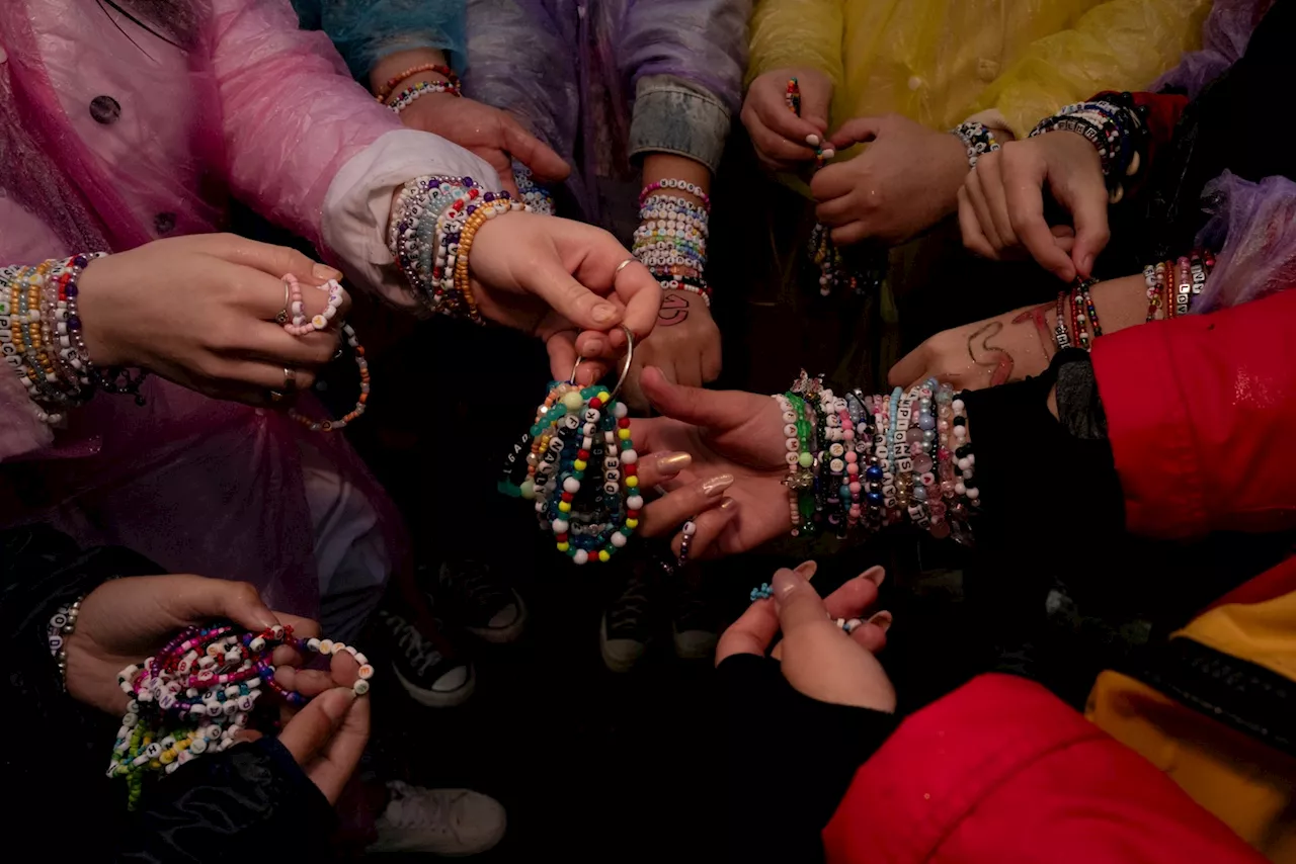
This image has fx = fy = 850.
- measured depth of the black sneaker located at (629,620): 84.3cm
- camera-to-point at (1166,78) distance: 58.1cm
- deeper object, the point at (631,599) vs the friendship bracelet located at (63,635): the point at (631,599)
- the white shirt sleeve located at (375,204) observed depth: 49.0cm
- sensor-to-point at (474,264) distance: 48.8cm
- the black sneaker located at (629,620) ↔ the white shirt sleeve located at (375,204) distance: 49.6cm
